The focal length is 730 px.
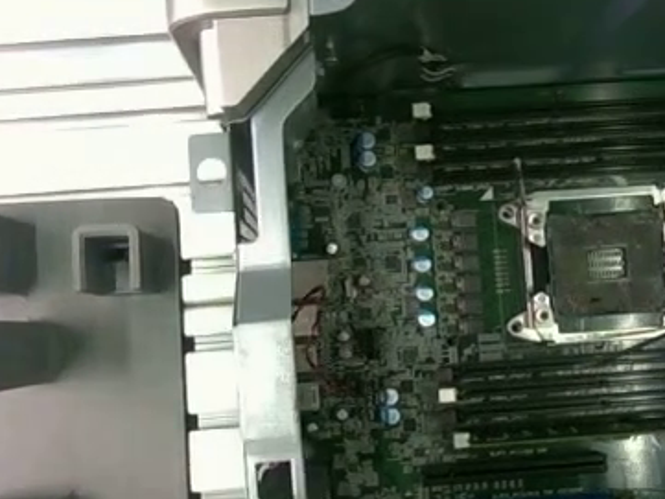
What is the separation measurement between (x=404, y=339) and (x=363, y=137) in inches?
3.96

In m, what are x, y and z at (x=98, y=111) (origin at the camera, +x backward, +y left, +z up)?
(-0.386, 0.121, 0.071)

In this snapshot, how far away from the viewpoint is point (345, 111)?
366mm

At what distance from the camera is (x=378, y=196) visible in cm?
36.2

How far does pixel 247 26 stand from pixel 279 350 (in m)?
0.095

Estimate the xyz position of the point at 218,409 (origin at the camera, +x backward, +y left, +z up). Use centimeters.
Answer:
(-37.0, 5.8, -8.2)

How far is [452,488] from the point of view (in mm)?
347

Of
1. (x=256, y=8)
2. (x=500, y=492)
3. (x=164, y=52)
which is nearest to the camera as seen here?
(x=256, y=8)

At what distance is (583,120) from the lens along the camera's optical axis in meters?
0.363

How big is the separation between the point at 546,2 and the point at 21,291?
275mm

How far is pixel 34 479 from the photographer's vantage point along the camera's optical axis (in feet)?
1.184

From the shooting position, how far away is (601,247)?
35.6 cm

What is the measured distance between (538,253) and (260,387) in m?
0.200

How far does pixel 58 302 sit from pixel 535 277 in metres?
0.239

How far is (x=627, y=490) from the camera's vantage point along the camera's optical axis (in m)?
0.348

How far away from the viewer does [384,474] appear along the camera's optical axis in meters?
0.349

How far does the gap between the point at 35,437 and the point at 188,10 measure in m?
0.244

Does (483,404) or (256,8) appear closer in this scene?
(256,8)

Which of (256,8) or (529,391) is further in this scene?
(529,391)

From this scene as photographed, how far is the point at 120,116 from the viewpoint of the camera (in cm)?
38.6

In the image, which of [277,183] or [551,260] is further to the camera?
[551,260]

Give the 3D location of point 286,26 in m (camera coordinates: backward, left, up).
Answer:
(-0.217, 0.013, 0.065)

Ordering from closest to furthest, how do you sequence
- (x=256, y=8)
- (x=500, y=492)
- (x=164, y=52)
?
(x=256, y=8), (x=500, y=492), (x=164, y=52)
